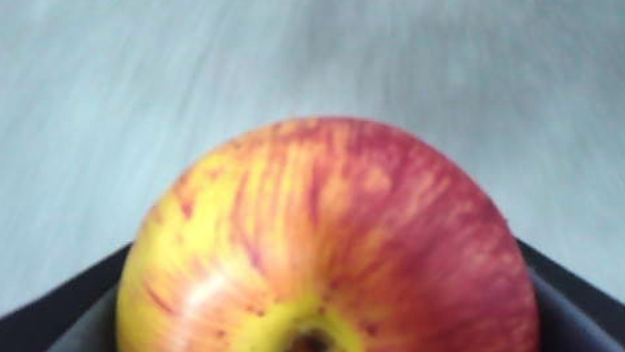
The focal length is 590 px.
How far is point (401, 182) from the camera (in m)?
0.09
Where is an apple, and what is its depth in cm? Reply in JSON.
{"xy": [323, 260], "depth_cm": 8.3}
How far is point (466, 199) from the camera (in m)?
0.09
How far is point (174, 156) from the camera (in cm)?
20.6
